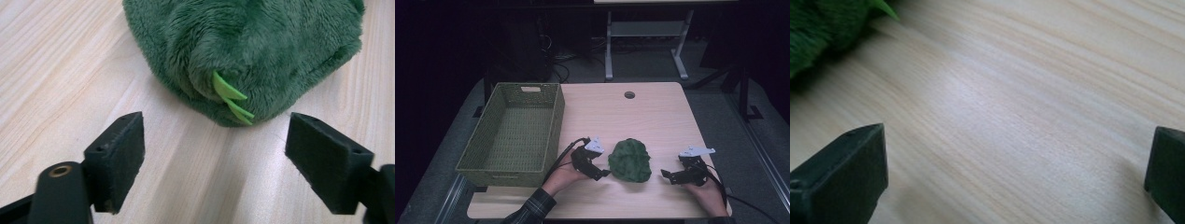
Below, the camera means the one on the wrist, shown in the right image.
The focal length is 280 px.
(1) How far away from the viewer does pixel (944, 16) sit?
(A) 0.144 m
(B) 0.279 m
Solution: (A)
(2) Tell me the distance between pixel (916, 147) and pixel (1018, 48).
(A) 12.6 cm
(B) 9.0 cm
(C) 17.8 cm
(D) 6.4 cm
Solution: (D)
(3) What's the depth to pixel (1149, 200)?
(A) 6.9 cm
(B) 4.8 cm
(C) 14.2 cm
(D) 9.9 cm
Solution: (D)
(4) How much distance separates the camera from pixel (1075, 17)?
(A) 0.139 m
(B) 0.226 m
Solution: (A)
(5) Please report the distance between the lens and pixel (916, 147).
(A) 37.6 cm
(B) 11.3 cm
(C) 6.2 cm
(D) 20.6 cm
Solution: (B)
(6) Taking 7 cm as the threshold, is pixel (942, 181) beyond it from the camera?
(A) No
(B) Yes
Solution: (B)
